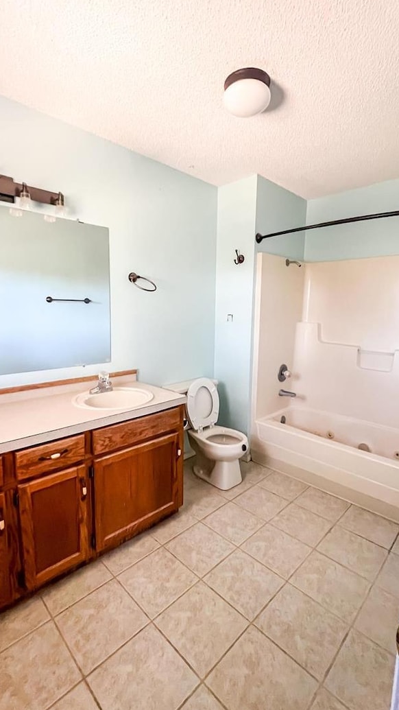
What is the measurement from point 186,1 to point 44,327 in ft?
5.22

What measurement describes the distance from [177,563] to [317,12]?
2.51 meters

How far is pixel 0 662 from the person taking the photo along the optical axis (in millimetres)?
1189

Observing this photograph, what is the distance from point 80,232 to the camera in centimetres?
193

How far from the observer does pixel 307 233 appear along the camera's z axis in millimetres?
3106

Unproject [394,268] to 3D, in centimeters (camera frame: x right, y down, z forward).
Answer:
(161, -72, 259)

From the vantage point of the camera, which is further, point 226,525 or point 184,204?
point 184,204

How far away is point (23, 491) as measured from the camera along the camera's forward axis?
4.30ft

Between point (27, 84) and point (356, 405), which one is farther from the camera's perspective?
point (356, 405)

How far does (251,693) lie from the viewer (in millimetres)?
1136

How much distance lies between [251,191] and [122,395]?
1925 millimetres

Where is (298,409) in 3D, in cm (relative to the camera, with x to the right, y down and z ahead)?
(99, 54, 314)

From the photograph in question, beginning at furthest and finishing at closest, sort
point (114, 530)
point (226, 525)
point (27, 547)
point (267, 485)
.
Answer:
point (267, 485)
point (226, 525)
point (114, 530)
point (27, 547)

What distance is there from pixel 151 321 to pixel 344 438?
2058mm

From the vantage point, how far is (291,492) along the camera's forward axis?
93.2 inches

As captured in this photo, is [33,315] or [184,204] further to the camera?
[184,204]

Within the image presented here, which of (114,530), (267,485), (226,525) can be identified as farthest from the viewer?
(267,485)

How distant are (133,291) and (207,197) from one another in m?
1.15

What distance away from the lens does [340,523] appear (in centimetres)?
204

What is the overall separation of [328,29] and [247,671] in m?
2.48

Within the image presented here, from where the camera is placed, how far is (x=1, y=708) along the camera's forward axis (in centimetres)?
106

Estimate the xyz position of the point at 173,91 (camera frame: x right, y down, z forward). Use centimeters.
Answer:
(-14, -133, 154)

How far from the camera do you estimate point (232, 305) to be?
9.06 feet
